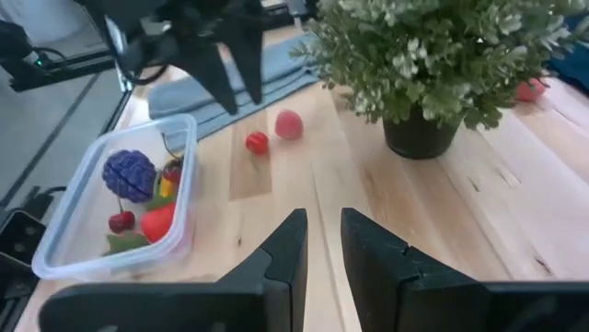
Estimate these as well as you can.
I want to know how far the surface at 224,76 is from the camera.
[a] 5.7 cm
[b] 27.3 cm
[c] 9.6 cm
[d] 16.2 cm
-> b
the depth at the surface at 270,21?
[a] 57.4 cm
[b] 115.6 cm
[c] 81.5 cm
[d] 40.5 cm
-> a
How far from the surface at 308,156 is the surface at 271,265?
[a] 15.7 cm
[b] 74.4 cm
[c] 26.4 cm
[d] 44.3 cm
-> c
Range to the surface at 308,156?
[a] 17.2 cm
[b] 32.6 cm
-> b
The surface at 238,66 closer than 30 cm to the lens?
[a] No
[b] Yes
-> b
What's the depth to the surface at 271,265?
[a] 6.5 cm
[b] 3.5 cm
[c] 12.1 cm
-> a
